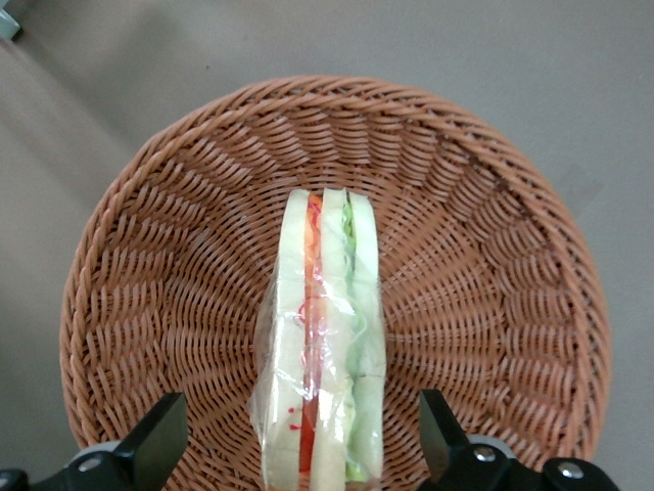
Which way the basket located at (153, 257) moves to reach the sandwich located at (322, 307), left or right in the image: right.
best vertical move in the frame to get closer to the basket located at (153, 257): up
